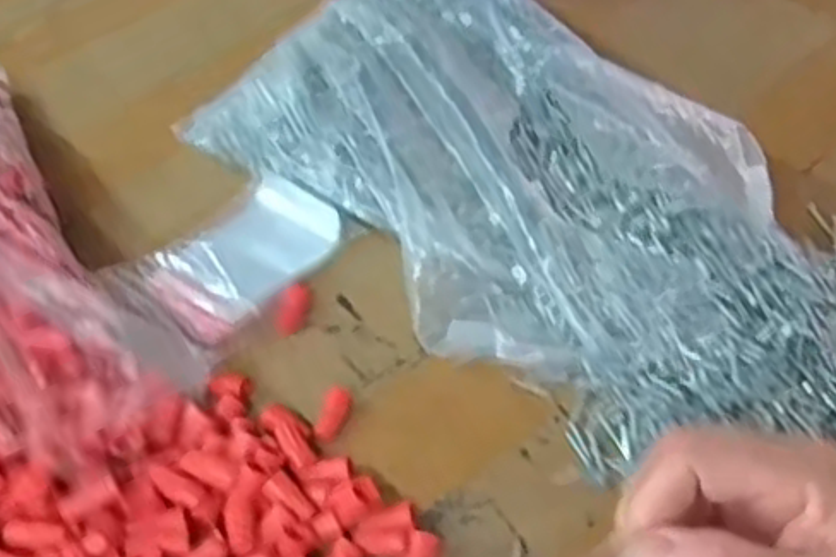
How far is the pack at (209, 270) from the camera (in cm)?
50.1
